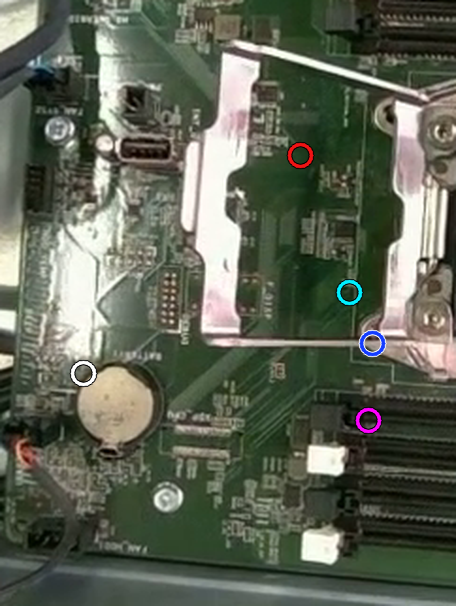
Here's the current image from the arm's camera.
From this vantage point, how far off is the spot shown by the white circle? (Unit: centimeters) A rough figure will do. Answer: 20 cm
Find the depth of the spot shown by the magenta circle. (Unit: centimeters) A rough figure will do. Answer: 19 cm
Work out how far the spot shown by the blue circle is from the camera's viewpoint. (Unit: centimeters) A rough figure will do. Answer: 18 cm
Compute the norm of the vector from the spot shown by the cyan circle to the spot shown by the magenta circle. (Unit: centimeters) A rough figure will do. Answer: 3 cm
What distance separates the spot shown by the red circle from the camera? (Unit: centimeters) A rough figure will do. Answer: 19 cm
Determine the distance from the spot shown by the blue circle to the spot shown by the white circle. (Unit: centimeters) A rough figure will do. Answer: 8 cm
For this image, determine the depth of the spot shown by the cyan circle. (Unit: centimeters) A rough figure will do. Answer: 19 cm
